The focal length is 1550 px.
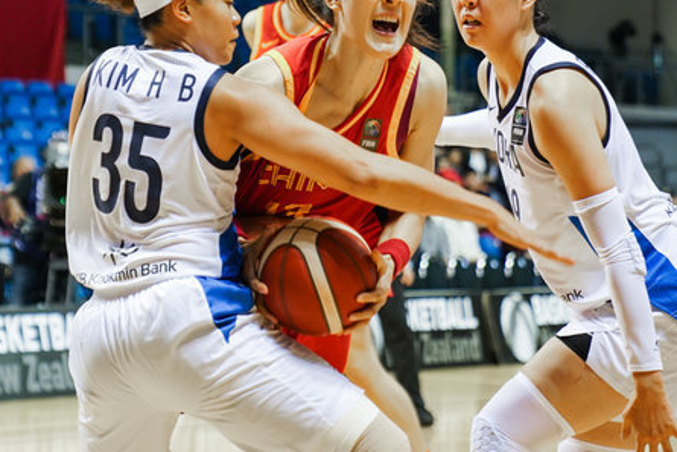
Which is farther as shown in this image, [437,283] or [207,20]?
[437,283]

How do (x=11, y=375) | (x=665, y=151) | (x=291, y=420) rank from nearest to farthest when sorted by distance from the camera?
(x=291, y=420), (x=11, y=375), (x=665, y=151)

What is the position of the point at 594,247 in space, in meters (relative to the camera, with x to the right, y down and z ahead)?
(0.62, 0.05, 3.76)

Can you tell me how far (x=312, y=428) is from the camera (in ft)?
10.7

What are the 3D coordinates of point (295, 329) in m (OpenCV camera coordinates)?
(-0.09, 0.23, 3.42)

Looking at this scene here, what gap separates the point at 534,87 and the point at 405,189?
2.57 feet

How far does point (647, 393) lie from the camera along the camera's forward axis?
366 centimetres

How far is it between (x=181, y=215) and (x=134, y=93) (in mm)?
285

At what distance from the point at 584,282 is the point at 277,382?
3.53ft

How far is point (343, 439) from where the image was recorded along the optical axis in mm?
3258

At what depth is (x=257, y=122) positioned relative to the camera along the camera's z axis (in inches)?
129

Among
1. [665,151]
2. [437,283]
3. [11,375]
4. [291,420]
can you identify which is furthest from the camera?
[665,151]

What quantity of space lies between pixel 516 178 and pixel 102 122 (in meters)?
1.15

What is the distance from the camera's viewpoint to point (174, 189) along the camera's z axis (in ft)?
11.1

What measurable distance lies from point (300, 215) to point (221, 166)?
590mm

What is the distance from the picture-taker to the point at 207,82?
132 inches

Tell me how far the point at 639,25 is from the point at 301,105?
21817 millimetres

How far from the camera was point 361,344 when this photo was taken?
5.28m

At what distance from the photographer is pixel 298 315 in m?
3.41

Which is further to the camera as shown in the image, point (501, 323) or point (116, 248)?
point (501, 323)

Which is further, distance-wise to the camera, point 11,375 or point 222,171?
point 11,375

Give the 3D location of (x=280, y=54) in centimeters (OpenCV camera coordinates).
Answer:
(-16, -46, 417)

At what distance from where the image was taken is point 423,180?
3.18 metres
